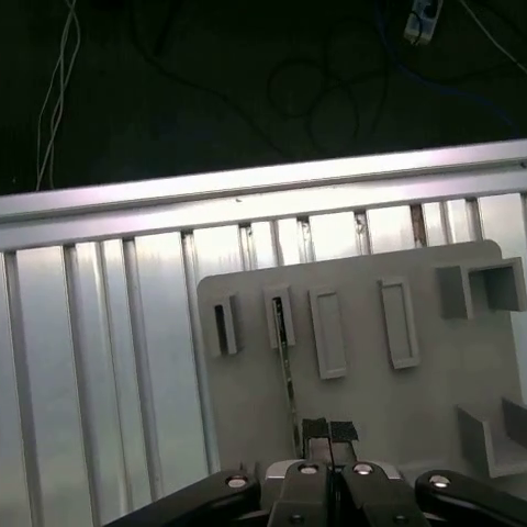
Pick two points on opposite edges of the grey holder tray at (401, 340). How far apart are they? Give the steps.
Real span ~ 20.6 cm
Edges: (213, 406), (516, 367)
Span in the image = sqrt((516 - 213)**2 + (406 - 367)**2) = 305 px
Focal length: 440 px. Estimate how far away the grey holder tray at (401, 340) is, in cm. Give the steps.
Distance from the camera = focal length * real span / span in the image = 440 * 20.6 / 305 = 29.7 cm
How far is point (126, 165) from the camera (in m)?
1.11
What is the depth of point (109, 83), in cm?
112.6
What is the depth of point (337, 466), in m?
0.13
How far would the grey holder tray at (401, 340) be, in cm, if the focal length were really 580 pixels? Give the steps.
Distance from the camera = focal length * real span / span in the image = 580 * 20.6 / 305 = 39.2 cm
